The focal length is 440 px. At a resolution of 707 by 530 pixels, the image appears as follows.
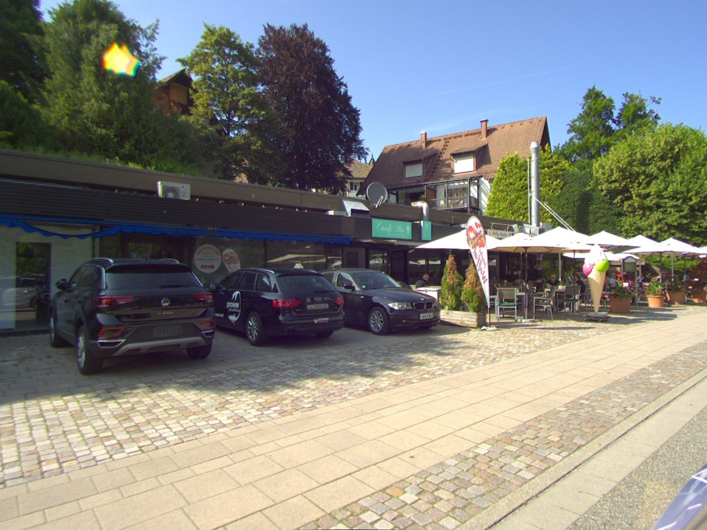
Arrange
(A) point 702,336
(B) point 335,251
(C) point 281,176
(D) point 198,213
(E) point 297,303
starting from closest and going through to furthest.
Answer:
1. (E) point 297,303
2. (A) point 702,336
3. (D) point 198,213
4. (B) point 335,251
5. (C) point 281,176

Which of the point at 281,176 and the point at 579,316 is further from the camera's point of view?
the point at 281,176

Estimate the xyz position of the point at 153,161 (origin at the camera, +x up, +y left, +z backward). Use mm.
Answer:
(5404, 10908, -23852)

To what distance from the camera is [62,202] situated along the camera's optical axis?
30.9 ft

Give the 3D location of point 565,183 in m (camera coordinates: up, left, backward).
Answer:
(5.42, -14.58, -30.14)

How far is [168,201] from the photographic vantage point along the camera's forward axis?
10833 mm

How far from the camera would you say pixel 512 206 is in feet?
103

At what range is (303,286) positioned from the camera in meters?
8.94

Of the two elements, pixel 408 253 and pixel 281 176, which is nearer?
pixel 408 253

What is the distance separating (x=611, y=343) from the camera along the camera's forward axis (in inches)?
329

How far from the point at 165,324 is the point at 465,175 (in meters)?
38.4

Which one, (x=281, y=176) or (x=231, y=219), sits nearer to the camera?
(x=231, y=219)

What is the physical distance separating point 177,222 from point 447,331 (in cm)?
704

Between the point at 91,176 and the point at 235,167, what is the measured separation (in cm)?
2286

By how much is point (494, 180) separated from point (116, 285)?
30930 millimetres

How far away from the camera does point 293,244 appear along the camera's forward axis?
15.0 m

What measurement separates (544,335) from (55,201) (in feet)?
35.4

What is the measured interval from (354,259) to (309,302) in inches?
425

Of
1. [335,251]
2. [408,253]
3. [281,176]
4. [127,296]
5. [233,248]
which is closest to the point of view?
[127,296]

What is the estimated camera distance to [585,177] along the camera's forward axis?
96.2 feet

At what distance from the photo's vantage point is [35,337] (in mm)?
8970

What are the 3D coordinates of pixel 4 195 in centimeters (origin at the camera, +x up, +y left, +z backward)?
(134, 702, -882)

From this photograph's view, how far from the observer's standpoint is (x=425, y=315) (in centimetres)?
955
